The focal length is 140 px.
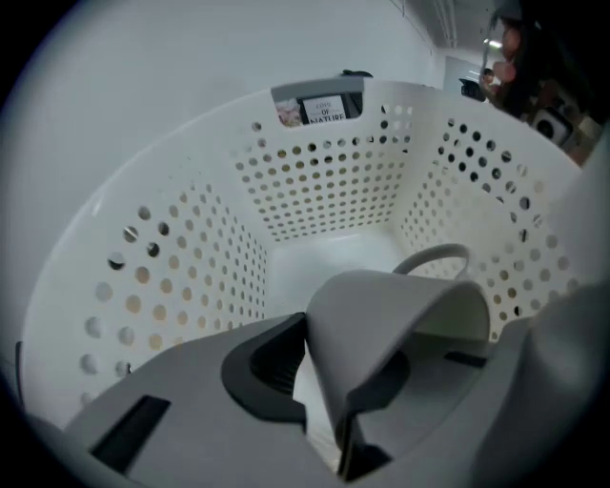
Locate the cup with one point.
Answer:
(382, 324)

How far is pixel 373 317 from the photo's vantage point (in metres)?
0.080
